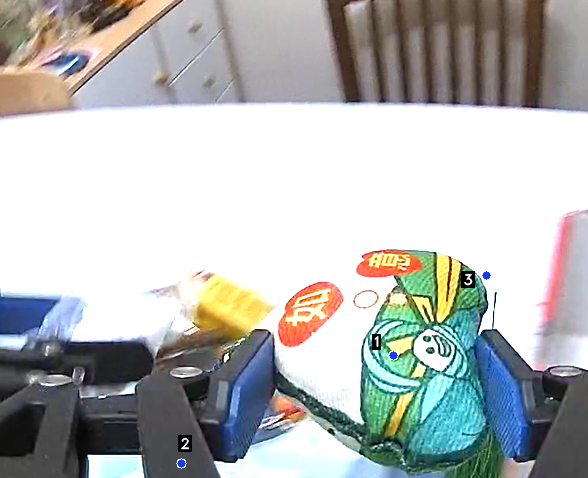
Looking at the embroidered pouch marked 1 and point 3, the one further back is point 3.
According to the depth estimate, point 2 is 7.1 centimeters from the camera.
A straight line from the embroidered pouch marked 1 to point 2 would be 6.5 centimeters long.
